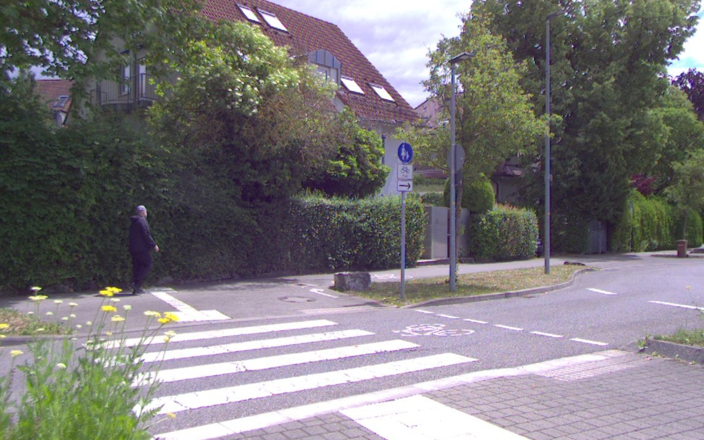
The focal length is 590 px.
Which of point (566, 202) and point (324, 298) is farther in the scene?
point (566, 202)

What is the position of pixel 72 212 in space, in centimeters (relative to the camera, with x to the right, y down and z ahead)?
(-565, -14, 1156)

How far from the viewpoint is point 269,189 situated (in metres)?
15.8

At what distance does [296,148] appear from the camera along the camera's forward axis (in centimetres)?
1622

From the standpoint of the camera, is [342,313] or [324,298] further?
[324,298]

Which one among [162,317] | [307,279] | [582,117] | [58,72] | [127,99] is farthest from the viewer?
[582,117]

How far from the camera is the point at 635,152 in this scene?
3577 cm

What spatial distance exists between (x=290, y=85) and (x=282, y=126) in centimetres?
107

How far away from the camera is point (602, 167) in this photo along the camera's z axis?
1246 inches

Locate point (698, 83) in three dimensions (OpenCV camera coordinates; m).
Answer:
(43.32, -16.46, 77.00)

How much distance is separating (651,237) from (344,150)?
31.7m

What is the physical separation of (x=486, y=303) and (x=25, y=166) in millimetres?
8980

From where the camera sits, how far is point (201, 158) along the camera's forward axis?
14200 mm

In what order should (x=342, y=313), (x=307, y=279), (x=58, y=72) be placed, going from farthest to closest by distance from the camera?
(x=307, y=279) > (x=58, y=72) > (x=342, y=313)

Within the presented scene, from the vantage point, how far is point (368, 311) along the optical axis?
10.0 meters

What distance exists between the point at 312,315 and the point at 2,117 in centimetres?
671

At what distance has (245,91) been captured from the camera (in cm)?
1379

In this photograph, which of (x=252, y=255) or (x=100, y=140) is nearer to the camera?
(x=100, y=140)

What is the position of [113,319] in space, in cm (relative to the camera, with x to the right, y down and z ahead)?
(-346, 138, 832)

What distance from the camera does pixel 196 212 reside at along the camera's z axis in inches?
550

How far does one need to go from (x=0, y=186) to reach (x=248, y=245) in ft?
20.3

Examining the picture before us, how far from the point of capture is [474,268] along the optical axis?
1873cm

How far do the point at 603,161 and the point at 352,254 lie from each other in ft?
69.1
